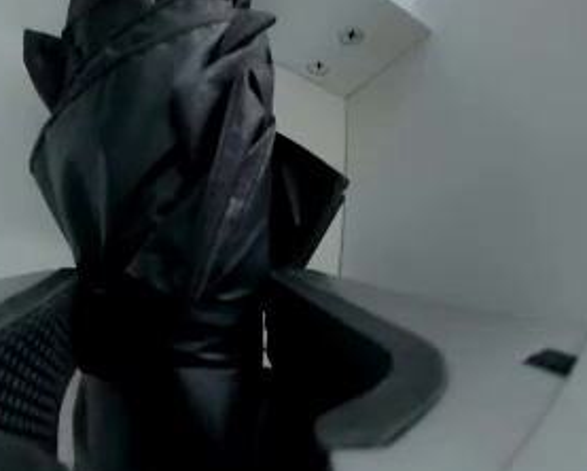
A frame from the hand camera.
Question: How far is the folded black umbrella at (x=164, y=221) located from the spot at pixel (x=140, y=71)?
Answer: 0.045 meters

Question: How far is the spot at pixel (x=240, y=259) located from the spot at pixel (x=119, y=113)?
Answer: 0.057 meters

Question: How far is the spot at pixel (x=234, y=181) located from the spot at pixel (x=164, y=90)?
Answer: 0.034 meters

Question: How far is the spot at pixel (x=191, y=109) located from the spot at pixel (x=206, y=98)?
Answer: 0.006 meters

Question: Give me the range from the camera to the folded black umbrella at (x=164, y=221).
Answer: 0.085 meters

